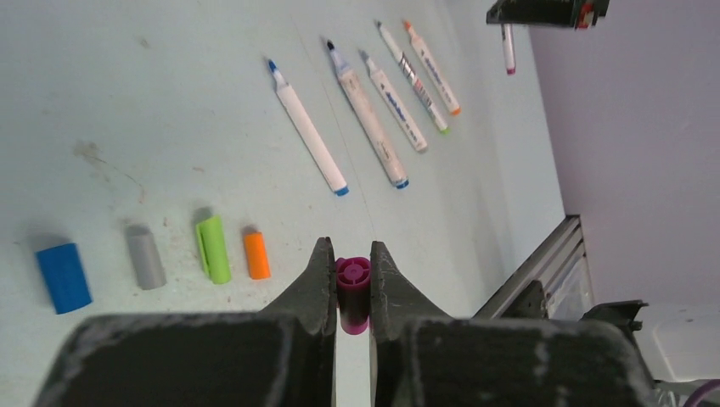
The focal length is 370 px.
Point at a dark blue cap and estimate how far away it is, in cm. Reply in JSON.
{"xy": [59, 259], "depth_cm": 16.8}
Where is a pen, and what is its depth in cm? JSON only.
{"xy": [396, 51], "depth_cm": 34.5}
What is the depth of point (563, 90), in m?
0.598
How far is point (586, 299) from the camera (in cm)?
65.5
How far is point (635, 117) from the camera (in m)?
0.548
